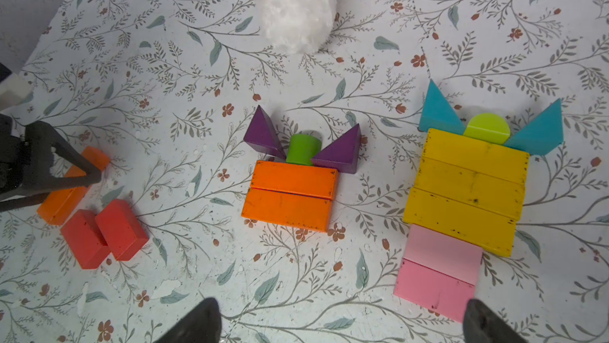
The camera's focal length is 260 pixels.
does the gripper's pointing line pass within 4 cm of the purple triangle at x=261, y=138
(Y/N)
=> N.
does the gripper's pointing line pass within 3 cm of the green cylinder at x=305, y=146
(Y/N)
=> N.
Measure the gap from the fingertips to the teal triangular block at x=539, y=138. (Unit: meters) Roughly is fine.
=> 0.23
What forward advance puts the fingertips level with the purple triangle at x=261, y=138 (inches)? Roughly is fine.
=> 8
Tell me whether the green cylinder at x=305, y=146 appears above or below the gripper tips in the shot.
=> Above.
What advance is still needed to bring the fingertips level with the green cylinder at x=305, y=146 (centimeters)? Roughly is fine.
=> 19
